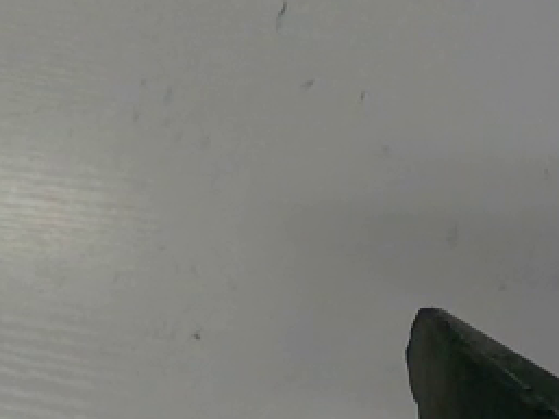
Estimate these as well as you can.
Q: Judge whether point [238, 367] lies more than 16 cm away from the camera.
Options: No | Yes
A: Yes
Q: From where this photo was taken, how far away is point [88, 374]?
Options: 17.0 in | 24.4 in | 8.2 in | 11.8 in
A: 11.8 in
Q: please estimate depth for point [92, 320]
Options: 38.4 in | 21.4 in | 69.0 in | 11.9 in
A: 11.9 in
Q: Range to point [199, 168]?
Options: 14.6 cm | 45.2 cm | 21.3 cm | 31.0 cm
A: 31.0 cm
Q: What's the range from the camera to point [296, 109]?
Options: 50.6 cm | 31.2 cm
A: 31.2 cm
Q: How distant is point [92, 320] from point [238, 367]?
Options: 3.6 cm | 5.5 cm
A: 5.5 cm
